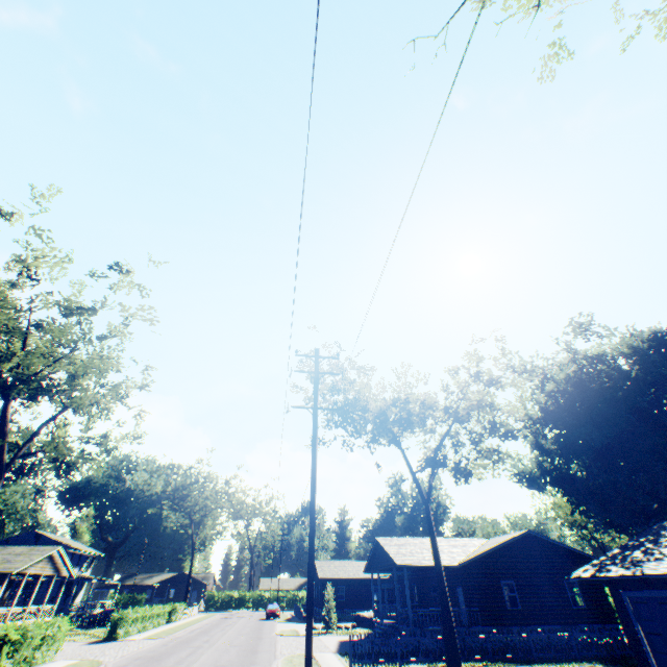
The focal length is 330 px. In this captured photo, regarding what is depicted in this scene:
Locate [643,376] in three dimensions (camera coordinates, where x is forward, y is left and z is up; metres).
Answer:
(33.53, -31.17, -4.35)

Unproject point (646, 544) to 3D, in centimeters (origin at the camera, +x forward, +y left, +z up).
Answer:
(1444, -1356, -914)

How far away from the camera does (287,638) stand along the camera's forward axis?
1055 inches

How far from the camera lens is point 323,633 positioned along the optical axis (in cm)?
3009

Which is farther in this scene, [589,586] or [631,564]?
[589,586]

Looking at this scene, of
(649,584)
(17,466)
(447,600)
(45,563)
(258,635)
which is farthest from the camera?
(17,466)

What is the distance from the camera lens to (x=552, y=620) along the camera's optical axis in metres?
23.0

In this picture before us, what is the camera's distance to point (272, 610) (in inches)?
1794

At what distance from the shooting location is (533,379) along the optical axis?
38.8 meters

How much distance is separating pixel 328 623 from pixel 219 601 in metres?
50.8

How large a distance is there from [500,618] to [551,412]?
69.7 ft

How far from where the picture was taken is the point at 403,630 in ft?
75.2

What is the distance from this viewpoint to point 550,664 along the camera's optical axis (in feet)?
55.1

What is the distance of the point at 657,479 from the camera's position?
101 ft

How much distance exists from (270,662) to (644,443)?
38.7 metres

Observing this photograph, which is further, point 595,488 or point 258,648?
point 595,488

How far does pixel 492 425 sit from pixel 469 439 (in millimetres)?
1690

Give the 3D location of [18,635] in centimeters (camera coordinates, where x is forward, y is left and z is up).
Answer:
(1530, 1446, -1384)

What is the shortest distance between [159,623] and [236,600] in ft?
131

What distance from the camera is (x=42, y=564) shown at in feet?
104

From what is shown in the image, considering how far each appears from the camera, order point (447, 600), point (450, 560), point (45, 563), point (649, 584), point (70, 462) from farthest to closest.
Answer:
point (45, 563), point (450, 560), point (70, 462), point (447, 600), point (649, 584)

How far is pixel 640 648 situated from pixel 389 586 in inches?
1473

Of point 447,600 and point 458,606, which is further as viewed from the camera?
point 458,606
